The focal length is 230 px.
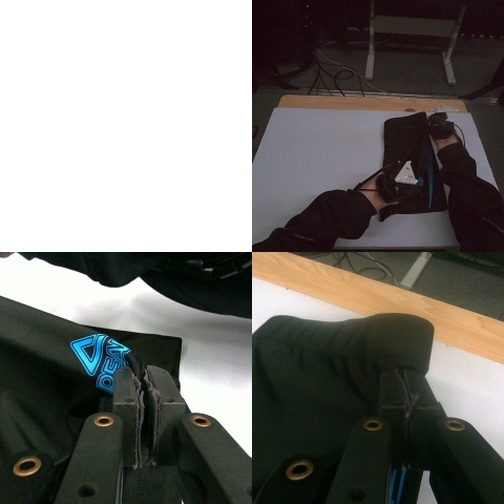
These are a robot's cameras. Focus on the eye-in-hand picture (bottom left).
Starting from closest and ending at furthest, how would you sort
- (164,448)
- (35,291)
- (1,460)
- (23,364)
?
(164,448)
(1,460)
(23,364)
(35,291)

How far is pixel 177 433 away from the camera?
0.076m

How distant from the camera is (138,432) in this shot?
8.2 cm

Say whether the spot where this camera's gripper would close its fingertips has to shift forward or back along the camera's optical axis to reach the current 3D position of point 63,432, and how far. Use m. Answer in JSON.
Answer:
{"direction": "forward", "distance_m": 0.077}

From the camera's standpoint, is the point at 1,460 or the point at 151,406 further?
the point at 1,460

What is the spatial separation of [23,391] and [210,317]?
0.213 meters

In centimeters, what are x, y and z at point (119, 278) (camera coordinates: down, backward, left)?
(-6.4, -14.6, 0.4)

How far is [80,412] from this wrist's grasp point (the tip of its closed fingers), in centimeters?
9.6

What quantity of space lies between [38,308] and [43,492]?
25.3 cm

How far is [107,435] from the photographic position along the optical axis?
2.63 inches

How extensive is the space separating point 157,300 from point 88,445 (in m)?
0.242

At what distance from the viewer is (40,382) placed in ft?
0.693

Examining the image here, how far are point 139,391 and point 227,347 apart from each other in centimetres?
18.0

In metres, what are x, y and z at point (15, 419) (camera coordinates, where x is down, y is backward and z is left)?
(0.035, -0.190, 0.095)

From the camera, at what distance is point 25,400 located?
201 mm

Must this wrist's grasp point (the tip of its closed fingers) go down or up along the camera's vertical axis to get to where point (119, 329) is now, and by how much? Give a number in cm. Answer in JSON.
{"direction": "up", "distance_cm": 6.0}

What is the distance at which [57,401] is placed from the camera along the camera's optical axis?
203 millimetres

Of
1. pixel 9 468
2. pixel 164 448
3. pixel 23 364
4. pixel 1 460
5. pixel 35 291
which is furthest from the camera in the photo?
pixel 35 291

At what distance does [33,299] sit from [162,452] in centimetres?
25.5

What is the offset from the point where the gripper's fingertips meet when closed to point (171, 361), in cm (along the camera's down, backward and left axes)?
(-2.3, -9.9, -3.7)

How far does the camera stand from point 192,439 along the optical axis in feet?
0.215

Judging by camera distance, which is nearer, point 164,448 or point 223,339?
point 164,448

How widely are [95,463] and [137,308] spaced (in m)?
0.233

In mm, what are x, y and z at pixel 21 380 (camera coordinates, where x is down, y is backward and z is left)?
(2, -211, 99)

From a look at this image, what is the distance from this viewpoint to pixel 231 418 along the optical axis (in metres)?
0.199

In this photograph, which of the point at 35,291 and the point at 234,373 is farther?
the point at 35,291

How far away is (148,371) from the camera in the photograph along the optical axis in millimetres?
109
